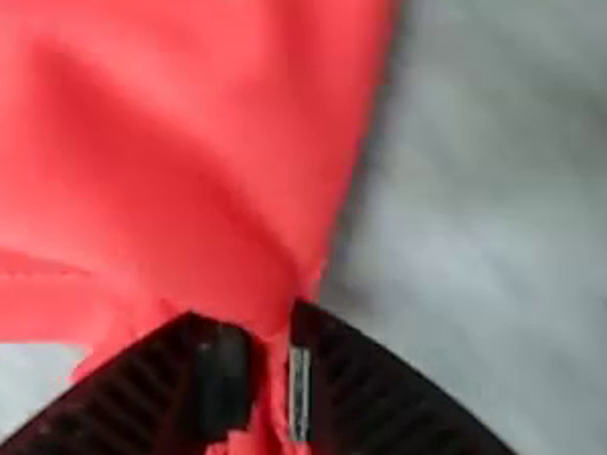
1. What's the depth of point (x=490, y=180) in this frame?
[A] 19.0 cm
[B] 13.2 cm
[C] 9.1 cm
B
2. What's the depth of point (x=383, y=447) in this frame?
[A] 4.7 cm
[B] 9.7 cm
B
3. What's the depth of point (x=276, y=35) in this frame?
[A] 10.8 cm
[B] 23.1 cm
A
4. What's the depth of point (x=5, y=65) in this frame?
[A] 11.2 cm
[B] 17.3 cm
A
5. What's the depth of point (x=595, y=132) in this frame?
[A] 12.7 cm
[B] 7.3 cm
A
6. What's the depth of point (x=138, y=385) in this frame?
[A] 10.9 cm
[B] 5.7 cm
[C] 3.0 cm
A
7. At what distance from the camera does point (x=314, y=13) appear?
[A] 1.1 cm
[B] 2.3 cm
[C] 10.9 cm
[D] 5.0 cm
C
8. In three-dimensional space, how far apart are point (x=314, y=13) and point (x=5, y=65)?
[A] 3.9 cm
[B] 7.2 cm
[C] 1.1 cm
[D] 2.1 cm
A
